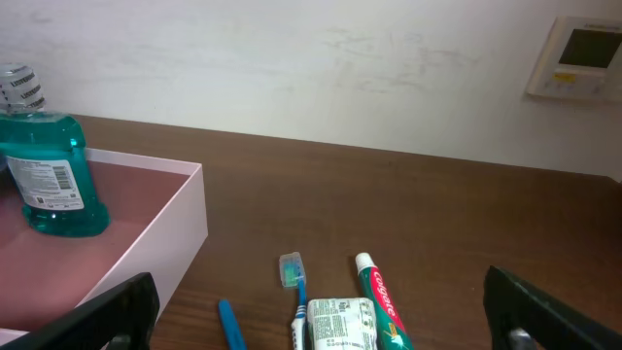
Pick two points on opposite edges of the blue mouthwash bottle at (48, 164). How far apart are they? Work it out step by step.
Actual size ≈ 17.3 cm
Endpoints: (17, 64), (70, 236)
Size in the image = √((70 - 17)² + (236 - 64)²) = 180 px
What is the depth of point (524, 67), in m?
0.527
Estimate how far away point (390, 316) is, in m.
0.266
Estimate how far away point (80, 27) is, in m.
0.553
